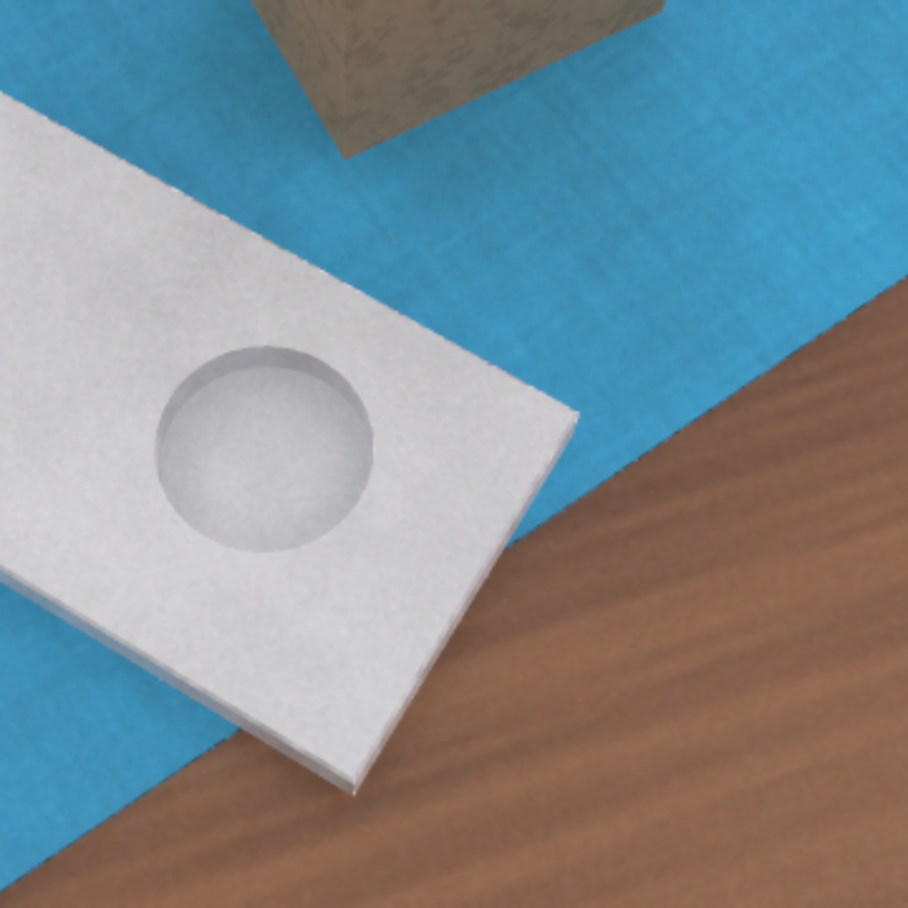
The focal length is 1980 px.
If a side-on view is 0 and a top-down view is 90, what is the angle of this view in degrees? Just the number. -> 70
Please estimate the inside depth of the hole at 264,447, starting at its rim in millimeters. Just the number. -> 7
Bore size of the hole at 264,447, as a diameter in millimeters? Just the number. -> 27
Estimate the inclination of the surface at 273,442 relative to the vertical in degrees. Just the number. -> 90
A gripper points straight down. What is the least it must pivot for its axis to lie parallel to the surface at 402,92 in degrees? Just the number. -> 0
